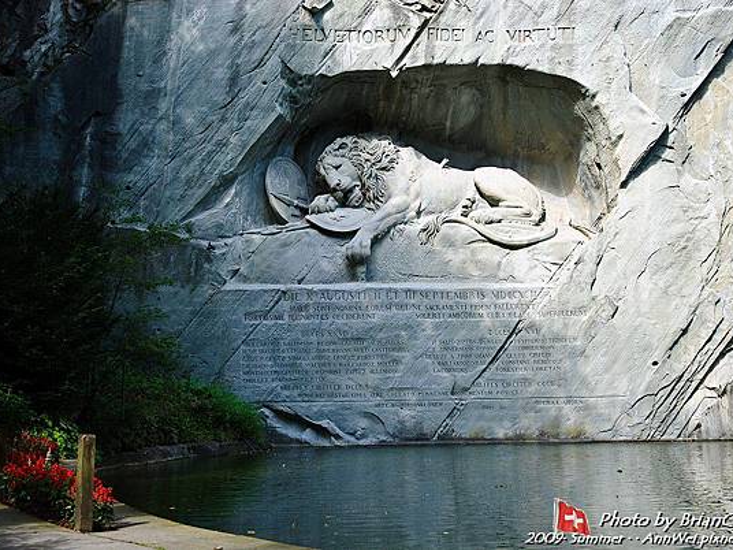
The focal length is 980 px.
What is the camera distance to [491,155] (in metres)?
18.8

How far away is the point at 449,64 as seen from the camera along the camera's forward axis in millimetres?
17011

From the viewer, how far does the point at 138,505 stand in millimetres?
8422

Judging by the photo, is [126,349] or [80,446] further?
[126,349]

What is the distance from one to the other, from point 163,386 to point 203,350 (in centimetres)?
199

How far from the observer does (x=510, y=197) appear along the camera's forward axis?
57.2 feet

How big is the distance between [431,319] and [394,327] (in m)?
0.63

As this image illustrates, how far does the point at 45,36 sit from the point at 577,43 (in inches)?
371

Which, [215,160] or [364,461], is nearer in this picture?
[364,461]

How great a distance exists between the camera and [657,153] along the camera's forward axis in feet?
54.5

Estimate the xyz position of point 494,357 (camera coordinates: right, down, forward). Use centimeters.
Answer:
(209, 135, 1603)

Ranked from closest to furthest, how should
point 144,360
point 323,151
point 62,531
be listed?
point 62,531 → point 144,360 → point 323,151

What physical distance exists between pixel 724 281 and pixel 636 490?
320 inches

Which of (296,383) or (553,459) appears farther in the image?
(296,383)

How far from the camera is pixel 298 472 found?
435 inches

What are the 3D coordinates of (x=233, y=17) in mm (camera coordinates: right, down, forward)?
(-2302, -4452, 16975)

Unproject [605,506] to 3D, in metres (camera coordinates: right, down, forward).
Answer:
(1.92, 1.87, 7.87)

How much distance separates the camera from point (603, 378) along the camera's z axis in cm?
1602

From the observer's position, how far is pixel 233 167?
16928 millimetres

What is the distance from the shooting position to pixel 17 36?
1813 centimetres

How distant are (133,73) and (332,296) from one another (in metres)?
5.18

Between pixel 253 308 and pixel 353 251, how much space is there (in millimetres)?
1925

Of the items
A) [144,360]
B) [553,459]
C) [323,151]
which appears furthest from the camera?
[323,151]
